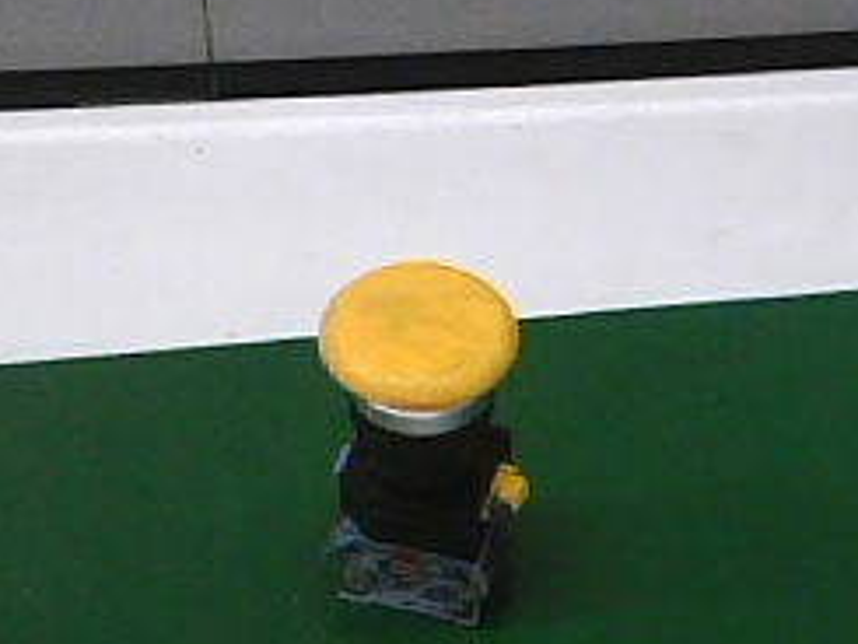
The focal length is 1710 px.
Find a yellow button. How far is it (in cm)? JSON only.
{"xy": [414, 337], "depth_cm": 31.8}
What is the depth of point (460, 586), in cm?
36.2
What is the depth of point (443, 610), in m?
0.369
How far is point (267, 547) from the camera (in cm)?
38.1
